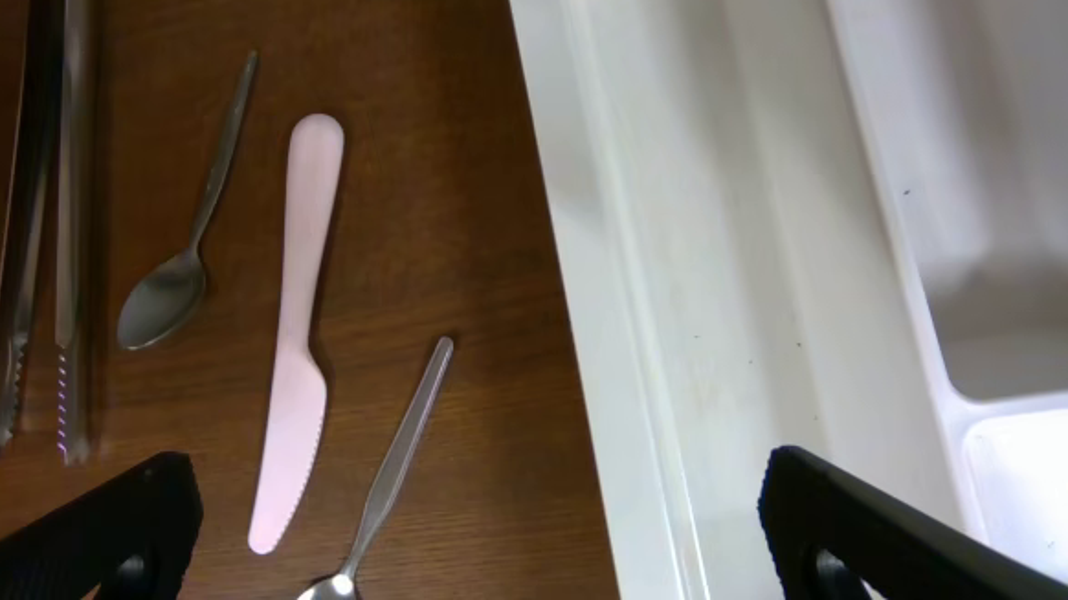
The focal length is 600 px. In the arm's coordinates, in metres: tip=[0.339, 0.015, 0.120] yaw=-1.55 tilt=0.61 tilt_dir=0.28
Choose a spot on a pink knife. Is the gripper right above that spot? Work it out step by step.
Pink knife: pixel (318, 138)
Where the gripper would land: (545, 406)
Error right in the image ≈ -0.092 m
Error up in the image ≈ 0.106 m
Image right, in the arm's axes = (cos(yaw), sin(yaw)) = (cos(-1.55), sin(-1.55)) = (0.021, -1.000)
Image up, in the arm's axes = (-sin(yaw), cos(yaw)) = (1.000, 0.021)
Move = error right * image right + error up * image up = -0.092 * (0.021, -1.000) + 0.106 * (1.000, 0.021) = (0.104, 0.094) m
New position = tip + move = (0.339, 0.015) + (0.104, 0.094) = (0.443, 0.109) m
Distance to move = sqrt(0.104^2 + 0.094^2) = 0.140 m
Lined up (within 0.02 m)? 0.140 >= 0.02, so no
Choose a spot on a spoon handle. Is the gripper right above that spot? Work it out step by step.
Spoon handle: pixel (228, 144)
Where the gripper would land: (545, 406)
Error right in the image ≈ -0.136 m
Error up in the image ≈ 0.108 m
Image right, in the arm's axes = (cos(yaw), sin(yaw)) = (cos(-1.55), sin(-1.55)) = (0.021, -1.000)
Image up, in the arm's axes = (-sin(yaw), cos(yaw)) = (1.000, 0.021)
Move = error right * image right + error up * image up = -0.136 * (0.021, -1.000) + 0.108 * (1.000, 0.021) = (0.105, 0.138) m
New position = tip + move = (0.339, 0.015) + (0.105, 0.138) = (0.444, 0.153) m
Distance to move = sqrt(0.105^2 + 0.138^2) = 0.173 m
Lined up (within 0.02 m)? 0.173 >= 0.02, so no
